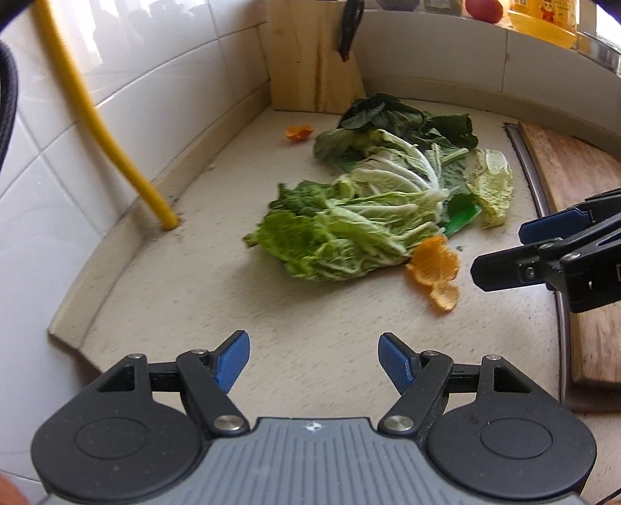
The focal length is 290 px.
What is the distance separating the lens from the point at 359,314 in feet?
0.701

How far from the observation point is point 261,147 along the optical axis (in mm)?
394

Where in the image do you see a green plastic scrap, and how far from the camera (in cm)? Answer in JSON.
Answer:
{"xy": [461, 217], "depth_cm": 24.3}

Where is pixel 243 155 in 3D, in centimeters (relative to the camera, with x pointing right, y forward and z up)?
(-10.1, 38.6, 16.1)

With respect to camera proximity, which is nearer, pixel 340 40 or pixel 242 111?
pixel 340 40

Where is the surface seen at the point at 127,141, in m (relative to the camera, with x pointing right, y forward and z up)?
(-0.220, 0.266, 0.148)

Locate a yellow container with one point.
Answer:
(543, 19)

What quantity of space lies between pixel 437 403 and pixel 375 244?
0.539ft

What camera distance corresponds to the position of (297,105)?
44.5 centimetres

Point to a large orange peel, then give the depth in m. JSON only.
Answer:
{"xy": [436, 269], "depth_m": 0.211}

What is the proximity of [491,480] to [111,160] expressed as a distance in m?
0.360

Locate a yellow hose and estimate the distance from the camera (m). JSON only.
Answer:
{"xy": [116, 147], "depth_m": 0.236}

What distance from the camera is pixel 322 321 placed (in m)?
0.215

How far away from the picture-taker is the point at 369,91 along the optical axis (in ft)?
1.492

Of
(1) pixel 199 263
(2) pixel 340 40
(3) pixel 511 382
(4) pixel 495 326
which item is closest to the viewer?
(3) pixel 511 382

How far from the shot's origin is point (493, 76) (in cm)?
34.5

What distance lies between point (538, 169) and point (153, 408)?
0.413 m

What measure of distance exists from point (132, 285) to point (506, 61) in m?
0.646

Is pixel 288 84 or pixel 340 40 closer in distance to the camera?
pixel 340 40

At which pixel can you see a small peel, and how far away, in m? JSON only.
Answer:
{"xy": [297, 131], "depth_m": 0.372}

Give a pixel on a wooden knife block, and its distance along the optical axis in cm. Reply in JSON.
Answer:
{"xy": [310, 58], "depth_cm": 35.9}

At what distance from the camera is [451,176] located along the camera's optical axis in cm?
27.0

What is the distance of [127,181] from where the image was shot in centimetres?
28.0
